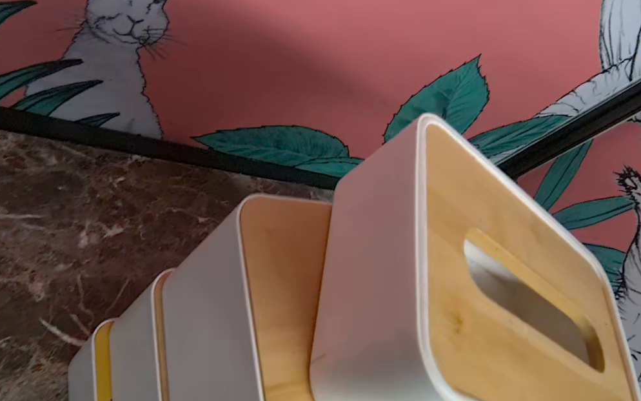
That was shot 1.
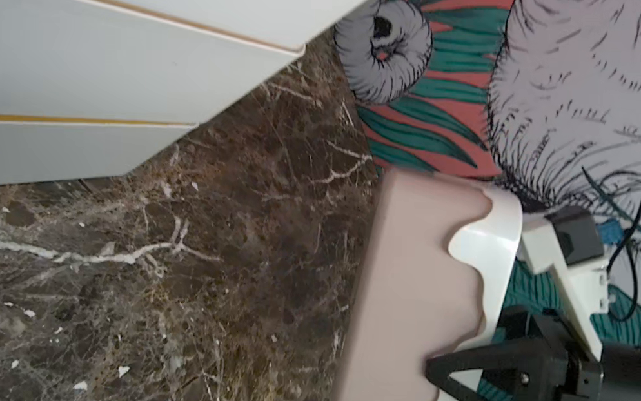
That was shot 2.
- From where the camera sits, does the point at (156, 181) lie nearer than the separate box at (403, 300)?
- Nope.
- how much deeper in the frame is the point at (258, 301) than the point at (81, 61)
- 0.226 metres.
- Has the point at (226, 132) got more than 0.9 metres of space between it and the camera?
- Nope.
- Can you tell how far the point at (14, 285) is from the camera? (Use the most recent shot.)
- 0.279 metres.
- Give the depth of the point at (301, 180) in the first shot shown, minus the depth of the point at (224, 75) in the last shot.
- 0.396 metres.
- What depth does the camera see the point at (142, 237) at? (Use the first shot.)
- 0.457 metres.
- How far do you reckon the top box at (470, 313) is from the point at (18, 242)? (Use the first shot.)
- 0.393 metres.
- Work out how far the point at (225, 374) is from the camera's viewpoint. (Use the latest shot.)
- 0.367 metres.
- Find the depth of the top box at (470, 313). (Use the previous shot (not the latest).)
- 0.154 metres.
